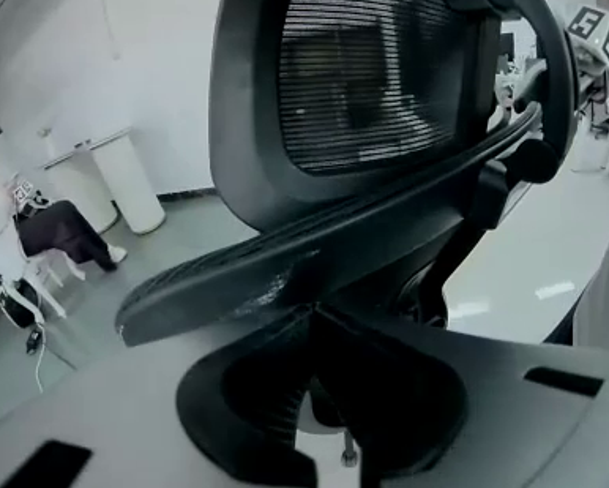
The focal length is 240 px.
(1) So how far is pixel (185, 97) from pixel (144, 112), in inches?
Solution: 16.5
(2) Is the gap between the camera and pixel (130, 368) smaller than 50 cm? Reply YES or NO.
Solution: NO
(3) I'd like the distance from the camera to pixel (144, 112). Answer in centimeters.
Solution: 145.6
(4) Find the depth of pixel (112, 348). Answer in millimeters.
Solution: 918
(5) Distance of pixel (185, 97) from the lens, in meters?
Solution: 1.363
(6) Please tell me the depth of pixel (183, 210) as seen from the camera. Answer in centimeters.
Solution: 180.2
